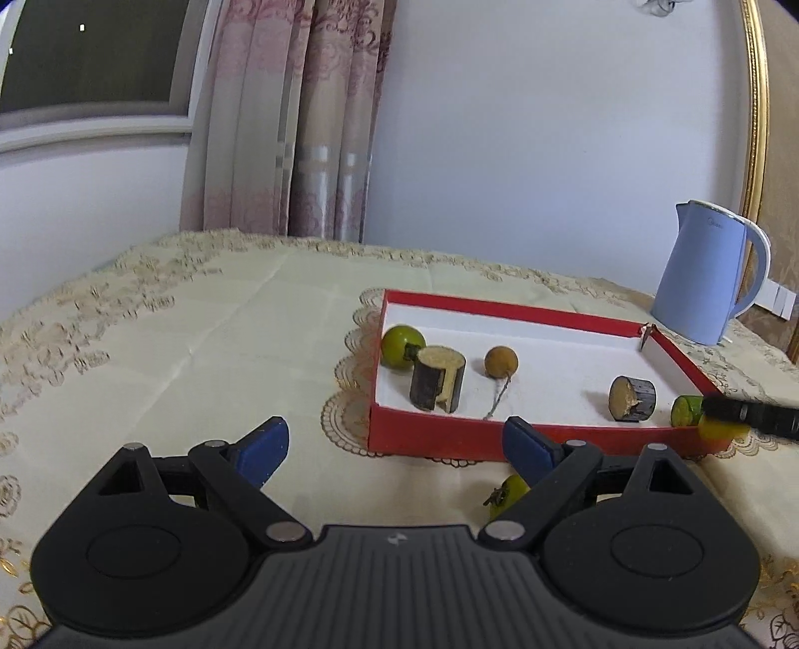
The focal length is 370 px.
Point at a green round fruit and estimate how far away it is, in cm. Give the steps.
Location: (400, 347)
Endpoints: (387, 367), (412, 327)
Span in pixels = √((412 − 387)² + (367 − 327)²) = 47 px
Real span ≈ 3.6 cm
Depth = focal length × real span / span in pixels = 370 × 3.6 / 47 = 28.3 cm
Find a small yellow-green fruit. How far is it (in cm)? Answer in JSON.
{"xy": [508, 493], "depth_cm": 16.0}
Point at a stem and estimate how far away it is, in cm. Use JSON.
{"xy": [499, 396], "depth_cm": 26.7}
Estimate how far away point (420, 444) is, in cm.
20.4
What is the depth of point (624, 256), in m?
1.02
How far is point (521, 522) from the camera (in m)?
0.06
